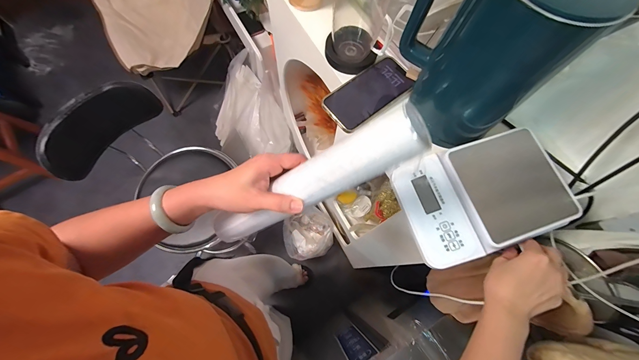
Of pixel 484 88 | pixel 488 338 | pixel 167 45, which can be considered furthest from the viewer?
pixel 167 45

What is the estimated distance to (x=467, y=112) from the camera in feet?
1.309

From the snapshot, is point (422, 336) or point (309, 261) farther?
point (309, 261)

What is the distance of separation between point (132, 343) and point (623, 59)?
59.0 centimetres

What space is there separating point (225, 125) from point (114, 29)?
2.470 ft

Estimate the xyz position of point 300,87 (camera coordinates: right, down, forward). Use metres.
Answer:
(-0.069, -0.338, 0.994)

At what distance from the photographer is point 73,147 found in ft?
2.469

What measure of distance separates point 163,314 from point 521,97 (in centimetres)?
46.0

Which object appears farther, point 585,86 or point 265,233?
point 265,233

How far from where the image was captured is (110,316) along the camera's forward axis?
0.188 meters

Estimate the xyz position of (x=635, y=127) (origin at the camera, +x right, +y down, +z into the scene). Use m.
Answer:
(0.435, -0.072, 0.374)

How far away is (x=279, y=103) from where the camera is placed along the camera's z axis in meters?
1.095

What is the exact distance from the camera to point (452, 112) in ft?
1.353

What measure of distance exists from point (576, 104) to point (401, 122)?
1.288 feet

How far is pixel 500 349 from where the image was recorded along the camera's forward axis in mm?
291

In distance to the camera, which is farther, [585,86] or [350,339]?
[350,339]

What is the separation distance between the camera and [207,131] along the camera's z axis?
5.754 feet

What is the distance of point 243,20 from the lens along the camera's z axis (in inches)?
45.48

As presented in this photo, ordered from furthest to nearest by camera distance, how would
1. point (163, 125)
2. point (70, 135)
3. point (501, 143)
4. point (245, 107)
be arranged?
point (163, 125), point (245, 107), point (70, 135), point (501, 143)

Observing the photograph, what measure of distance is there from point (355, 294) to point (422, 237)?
3.182ft

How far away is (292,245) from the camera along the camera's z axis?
135.5 cm

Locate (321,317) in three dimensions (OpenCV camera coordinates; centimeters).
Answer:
(1.0, 64.0, 126.7)

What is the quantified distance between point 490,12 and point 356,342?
0.795 meters
